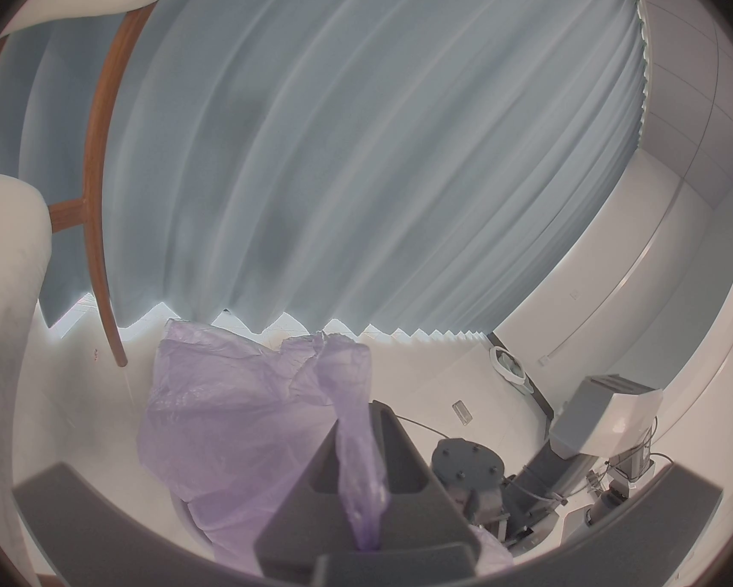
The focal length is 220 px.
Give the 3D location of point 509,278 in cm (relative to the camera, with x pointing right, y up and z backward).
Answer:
(94.2, 10.1, -130.8)

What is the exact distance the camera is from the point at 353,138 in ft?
1.192

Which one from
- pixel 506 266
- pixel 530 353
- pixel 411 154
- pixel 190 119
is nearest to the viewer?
pixel 190 119

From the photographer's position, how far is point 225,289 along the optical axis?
1.677ft

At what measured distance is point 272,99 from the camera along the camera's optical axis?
241 mm

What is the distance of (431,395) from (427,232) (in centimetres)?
71.4

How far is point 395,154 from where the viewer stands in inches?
18.58

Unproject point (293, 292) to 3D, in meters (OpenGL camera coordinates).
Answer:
(-0.231, 0.004, -0.683)

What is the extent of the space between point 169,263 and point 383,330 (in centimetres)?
86.9

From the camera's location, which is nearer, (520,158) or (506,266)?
(520,158)

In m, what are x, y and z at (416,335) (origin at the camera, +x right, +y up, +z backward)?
(0.296, -0.249, -1.292)

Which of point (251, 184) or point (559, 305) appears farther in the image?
point (559, 305)

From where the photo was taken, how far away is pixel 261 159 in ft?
1.038

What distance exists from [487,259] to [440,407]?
28.74 inches

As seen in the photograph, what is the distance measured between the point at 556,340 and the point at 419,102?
2.365 m

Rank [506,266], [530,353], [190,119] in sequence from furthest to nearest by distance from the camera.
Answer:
[530,353]
[506,266]
[190,119]

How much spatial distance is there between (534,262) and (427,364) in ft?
3.592

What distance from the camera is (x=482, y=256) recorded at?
37.62 inches

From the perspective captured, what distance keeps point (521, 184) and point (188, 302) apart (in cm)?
114.3

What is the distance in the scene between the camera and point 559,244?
54.30 inches

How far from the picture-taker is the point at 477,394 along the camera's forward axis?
1.190m

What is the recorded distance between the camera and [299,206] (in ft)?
1.437
